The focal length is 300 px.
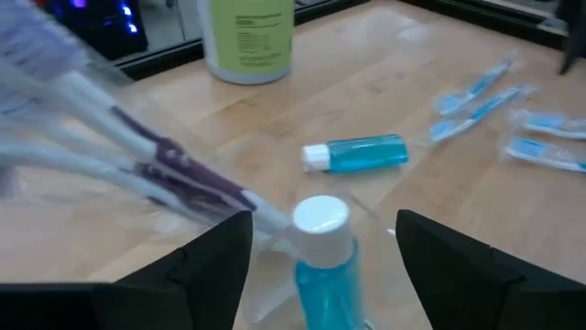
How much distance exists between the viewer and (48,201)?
233 millimetres

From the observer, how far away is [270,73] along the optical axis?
0.351 metres

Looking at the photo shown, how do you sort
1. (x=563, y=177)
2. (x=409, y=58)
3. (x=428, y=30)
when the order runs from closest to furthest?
(x=563, y=177) < (x=409, y=58) < (x=428, y=30)

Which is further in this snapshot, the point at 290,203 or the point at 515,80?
the point at 515,80

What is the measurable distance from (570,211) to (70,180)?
0.420 m

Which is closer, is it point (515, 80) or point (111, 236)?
point (111, 236)

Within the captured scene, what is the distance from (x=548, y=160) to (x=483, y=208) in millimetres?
103

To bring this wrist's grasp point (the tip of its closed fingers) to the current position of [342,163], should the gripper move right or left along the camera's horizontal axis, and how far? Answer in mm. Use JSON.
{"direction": "right", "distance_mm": 30}

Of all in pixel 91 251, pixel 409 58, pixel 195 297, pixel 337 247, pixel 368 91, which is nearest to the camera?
pixel 195 297

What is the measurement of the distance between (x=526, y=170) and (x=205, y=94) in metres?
0.339

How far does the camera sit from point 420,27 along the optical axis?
507 millimetres

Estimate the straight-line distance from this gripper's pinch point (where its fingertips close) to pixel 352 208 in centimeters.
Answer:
13.5

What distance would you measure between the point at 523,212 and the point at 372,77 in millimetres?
227

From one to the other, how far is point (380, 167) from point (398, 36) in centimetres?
32.0

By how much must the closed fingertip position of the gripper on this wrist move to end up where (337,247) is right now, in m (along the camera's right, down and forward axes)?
(0.006, 0.012, 0.007)

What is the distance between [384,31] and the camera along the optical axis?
489 mm

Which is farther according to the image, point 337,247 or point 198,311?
point 337,247

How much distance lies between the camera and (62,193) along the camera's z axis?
0.783 ft

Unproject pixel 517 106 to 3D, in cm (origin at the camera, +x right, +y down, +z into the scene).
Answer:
(26.4, -7.3, 34.9)

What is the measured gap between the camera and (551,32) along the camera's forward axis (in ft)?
1.499

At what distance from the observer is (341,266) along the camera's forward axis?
123 mm

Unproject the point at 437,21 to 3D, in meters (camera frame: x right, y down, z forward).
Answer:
(0.256, -0.264, 0.530)

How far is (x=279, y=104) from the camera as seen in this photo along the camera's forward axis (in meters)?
0.334

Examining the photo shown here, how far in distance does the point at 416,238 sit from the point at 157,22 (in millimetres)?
3141

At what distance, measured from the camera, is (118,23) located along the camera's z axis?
207.2cm

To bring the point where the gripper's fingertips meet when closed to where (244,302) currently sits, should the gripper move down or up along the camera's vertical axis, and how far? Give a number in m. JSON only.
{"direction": "down", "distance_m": 0.065}

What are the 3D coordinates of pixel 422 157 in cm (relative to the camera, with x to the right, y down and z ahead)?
(12.1, -1.0, 28.2)
